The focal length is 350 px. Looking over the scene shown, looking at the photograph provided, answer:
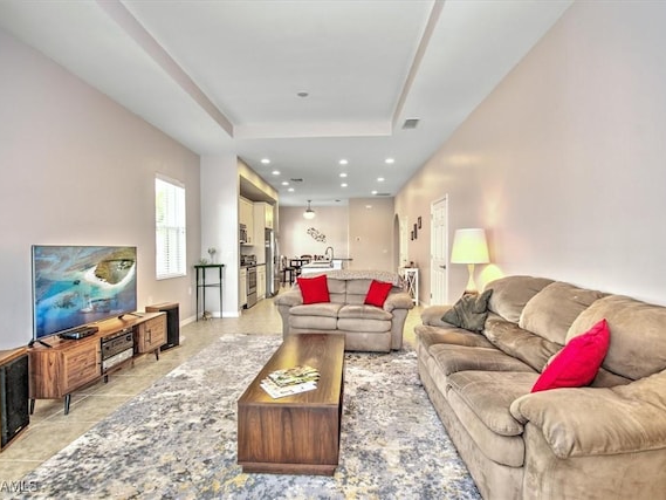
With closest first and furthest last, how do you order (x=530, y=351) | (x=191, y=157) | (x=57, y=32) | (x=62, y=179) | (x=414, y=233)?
(x=530, y=351), (x=57, y=32), (x=62, y=179), (x=191, y=157), (x=414, y=233)

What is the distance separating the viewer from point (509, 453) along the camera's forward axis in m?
1.51

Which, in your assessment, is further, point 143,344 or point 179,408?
point 143,344

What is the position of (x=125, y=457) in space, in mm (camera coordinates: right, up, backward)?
(-1228, -1229, -2097)

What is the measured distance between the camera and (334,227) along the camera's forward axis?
551 inches

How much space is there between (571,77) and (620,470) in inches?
96.8

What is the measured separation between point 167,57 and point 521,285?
12.5ft

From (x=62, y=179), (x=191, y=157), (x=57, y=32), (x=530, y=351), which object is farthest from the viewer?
(x=191, y=157)

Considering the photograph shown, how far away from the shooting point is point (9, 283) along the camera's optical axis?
106 inches

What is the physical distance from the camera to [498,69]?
3.40 meters

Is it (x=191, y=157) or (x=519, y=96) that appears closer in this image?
(x=519, y=96)

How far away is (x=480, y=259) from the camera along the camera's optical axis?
3.84 meters

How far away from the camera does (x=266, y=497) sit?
1.76 meters

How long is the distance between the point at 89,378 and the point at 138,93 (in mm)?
2870

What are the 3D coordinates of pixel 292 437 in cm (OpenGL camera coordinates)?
(-22, -100, -190)

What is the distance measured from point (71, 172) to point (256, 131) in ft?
8.72

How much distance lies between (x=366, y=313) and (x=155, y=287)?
9.52ft

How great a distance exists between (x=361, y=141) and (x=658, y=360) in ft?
15.5

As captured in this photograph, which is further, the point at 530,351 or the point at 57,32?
the point at 57,32

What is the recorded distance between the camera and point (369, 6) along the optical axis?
2.75 m

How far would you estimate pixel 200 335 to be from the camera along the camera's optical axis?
4.99m

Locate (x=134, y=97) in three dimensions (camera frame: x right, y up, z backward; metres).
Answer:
(-2.19, 1.68, -3.90)

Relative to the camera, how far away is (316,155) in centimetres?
638
